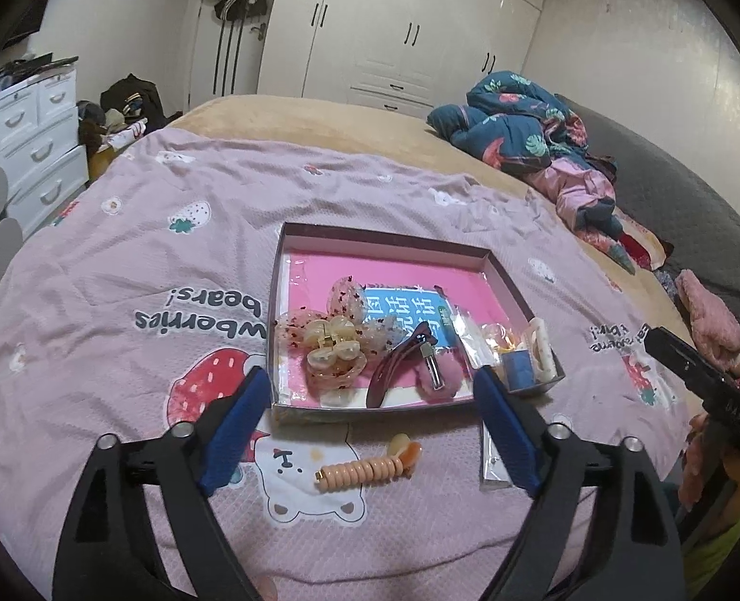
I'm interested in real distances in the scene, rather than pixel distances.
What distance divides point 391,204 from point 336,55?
2312 mm

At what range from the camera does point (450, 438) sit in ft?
0.758

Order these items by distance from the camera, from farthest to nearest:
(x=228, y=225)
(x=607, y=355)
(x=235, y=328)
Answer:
1. (x=607, y=355)
2. (x=228, y=225)
3. (x=235, y=328)

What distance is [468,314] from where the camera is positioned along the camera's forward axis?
0.348 metres

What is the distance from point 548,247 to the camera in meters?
0.552

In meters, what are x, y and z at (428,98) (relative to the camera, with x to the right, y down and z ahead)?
(0.543, -1.850, 2.208)

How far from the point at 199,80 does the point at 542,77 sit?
3379mm

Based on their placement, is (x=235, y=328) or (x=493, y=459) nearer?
(x=493, y=459)

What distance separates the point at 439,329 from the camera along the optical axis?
324 millimetres

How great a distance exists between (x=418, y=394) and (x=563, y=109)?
150.1 centimetres

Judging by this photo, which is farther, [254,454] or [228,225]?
[228,225]

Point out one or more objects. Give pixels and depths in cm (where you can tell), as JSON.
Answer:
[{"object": "pink pompom clip", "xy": [438, 377], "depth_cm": 24.7}, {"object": "peach spiral coil hair tie", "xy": [365, 468]}, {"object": "maroon curved duckbill clip", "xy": [393, 367], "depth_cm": 24.7}, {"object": "small blue box", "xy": [518, 367], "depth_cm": 26.3}]

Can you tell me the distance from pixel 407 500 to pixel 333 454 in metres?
0.068

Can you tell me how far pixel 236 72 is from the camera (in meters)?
2.075

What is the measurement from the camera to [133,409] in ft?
0.544

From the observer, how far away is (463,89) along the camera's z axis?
2.152 m

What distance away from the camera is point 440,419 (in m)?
0.243

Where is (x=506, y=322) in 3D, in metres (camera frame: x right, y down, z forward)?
(0.184, 0.030, 0.369)
